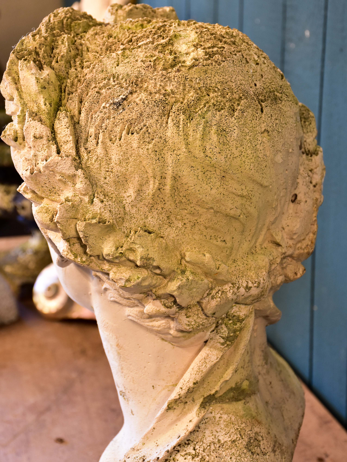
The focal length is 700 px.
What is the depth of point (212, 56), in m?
0.53
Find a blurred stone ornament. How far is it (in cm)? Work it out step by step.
Pixel: (56, 298)
Endpoints: (36, 279), (94, 319)
Span in pixels = √((94 - 36)² + (319 - 279)²) = 70 px
Real span ≈ 11.0 cm
Distance from the camera = focal length × real span / span in pixels = 700 × 11.0 / 70 = 110.0 cm
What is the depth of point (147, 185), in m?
0.53
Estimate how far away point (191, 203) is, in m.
0.53
